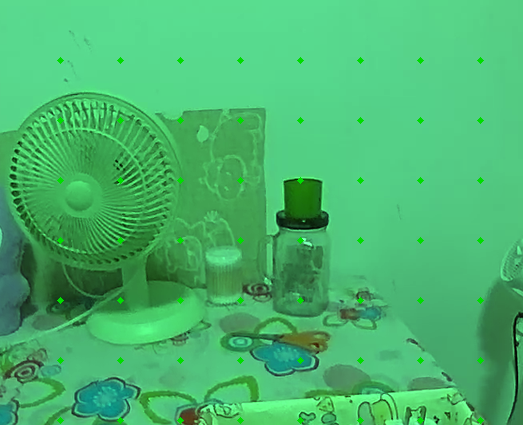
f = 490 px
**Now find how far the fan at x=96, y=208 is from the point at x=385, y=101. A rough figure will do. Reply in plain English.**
~49 centimeters

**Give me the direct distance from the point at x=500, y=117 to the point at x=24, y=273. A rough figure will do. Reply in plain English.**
The distance is about 86 centimeters.

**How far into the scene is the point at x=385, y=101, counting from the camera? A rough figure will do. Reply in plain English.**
Its depth is about 77 centimeters.

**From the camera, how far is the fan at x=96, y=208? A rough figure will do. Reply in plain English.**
It's about 52 centimeters away.

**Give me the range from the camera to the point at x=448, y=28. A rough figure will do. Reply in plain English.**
Close to 76 centimeters.

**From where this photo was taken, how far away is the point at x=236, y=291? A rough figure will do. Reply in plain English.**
About 72 centimeters from the camera.

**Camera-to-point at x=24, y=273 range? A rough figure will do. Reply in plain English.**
The camera is 73 centimeters from the point at x=24, y=273.

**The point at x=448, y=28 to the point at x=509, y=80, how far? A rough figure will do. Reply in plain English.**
My estimate is 15 centimeters.

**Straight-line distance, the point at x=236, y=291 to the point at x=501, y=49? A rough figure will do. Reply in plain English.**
Close to 63 centimeters.

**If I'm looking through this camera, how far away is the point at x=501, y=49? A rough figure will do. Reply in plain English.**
About 78 centimeters.

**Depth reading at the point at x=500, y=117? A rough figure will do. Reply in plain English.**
Its depth is about 81 centimeters.

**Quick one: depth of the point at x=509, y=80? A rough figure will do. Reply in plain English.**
The camera is 80 centimeters from the point at x=509, y=80.

